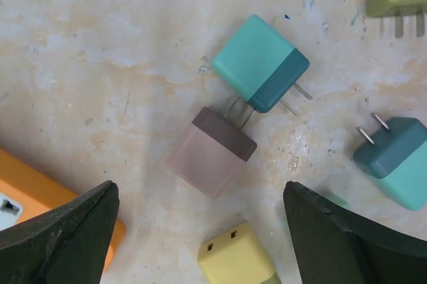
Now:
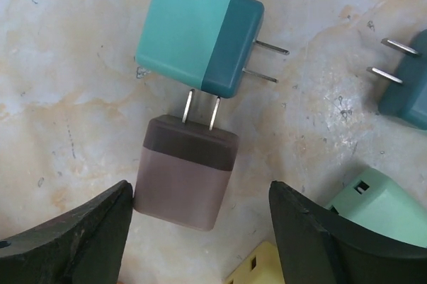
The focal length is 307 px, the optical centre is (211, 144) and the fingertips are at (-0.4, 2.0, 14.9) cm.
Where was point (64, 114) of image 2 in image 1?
[131, 77]
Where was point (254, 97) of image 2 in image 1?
[275, 118]
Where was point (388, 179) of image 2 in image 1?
[345, 203]
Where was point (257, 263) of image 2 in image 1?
[236, 235]
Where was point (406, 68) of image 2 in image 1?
[379, 136]
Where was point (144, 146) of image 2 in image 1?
[193, 123]
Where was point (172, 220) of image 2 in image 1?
[192, 182]
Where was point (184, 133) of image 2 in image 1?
[226, 125]
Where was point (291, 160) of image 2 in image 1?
[284, 170]
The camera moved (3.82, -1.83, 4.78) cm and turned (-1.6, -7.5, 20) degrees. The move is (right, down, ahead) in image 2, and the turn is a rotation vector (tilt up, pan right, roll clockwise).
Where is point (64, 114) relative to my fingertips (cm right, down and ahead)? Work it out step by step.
In image 1: (131, 77)
Lens distortion: small
Without the rotation = (131, 77) rotated by (1.6, 7.5, -20) degrees = (153, 94)
Disparity in x = 153 - 64 = 89 px
Pixels from centre = 153 - 211 = -58 px
Depth = (focal length · move right - pixels from centre · move ahead) / disparity = (307 · 3.82 - (-58) · 4.78) / 89 = (1172.74 - (-277.24)) / 89 = 1449.98 / 89 = 16.3 cm
Right of the camera = (x - centre x) · depth / focal length = (64 - 211) · 16.3 / 307 = -7.8 cm
Down from the camera = (y - centre y) · depth / focal length = (114 - 144) · 16.3 / 307 = -1.6 cm
Offset = (right, down, depth) - fingertips = (-7.8, -1.6, 16.3) - (-0.4, 2.0, 14.9) = (-7.4, -3.6, 1.4) cm
Between the fingers? no
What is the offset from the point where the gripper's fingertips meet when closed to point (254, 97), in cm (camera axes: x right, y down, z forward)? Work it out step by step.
In image 1: (275, 118)
Lens distortion: small
Without the rotation = (275, 118) rotated by (1.6, 7.5, -20) degrees = (303, 80)
Disparity in x = 303 - 254 = 49 px
Pixels from centre = 303 - 211 = 92 px
Depth = (focal length · move right - pixels from centre · move ahead) / disparity = (307 · 3.82 - 92 · 4.78) / 49 = (1172.74 - 439.76) / 49 = 732.98 / 49 = 15.0 cm
Right of the camera = (x - centre x) · depth / focal length = (254 - 211) · 15.0 / 307 = 2.1 cm
Down from the camera = (y - centre y) · depth / focal length = (97 - 144) · 15.0 / 307 = -2.3 cm
Offset = (right, down, depth) - fingertips = (2.1, -2.3, 15.0) - (-0.4, 2.0, 14.9) = (2.5, -4.3, 0.1) cm
Between the fingers? no
